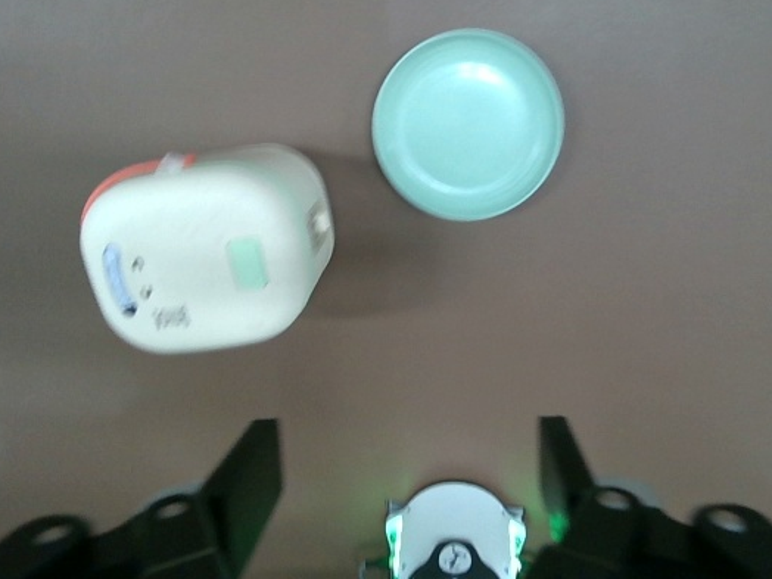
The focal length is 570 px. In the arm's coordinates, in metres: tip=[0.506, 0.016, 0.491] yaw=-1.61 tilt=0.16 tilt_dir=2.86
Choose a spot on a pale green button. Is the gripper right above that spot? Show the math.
Pale green button: pixel (245, 254)
Going straight down, the gripper lands at: (459, 150)
Gap right in the image ≈ -0.176 m
Gap up in the image ≈ -0.058 m
Image right, in the arm's axes = (cos(yaw), sin(yaw)) = (cos(-1.61), sin(-1.61)) = (-0.039, -0.999)
Image up, in the arm's axes = (-sin(yaw), cos(yaw)) = (0.999, -0.039)
Move = gap right · image right + gap up · image up = -0.176 · (-0.039, -0.999) + (-0.058) · (0.999, -0.039) = (-0.051, 0.178) m
New position = tip + move = (0.506, 0.016) + (-0.051, 0.178) = (0.455, 0.194) m
Length of the move = √((-0.051)² + 0.178²) = 0.185 m
Lined up (within 0.02 m)? 0.185 ≥ 0.02, so no
